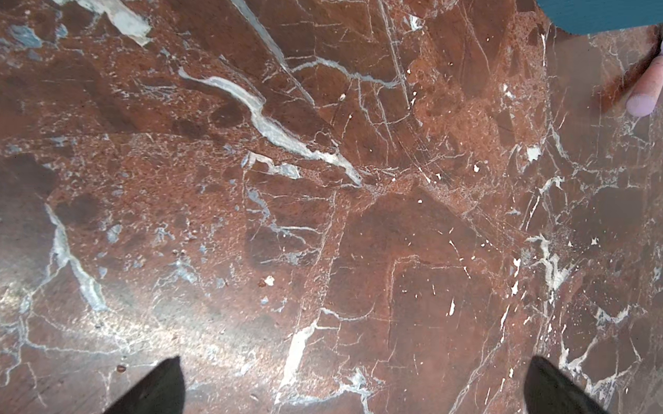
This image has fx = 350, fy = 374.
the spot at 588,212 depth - 38 centimetres
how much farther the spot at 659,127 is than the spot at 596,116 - 7 centimetres
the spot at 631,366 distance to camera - 48 centimetres
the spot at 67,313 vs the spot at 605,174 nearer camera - The spot at 67,313
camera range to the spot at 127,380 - 20 centimetres
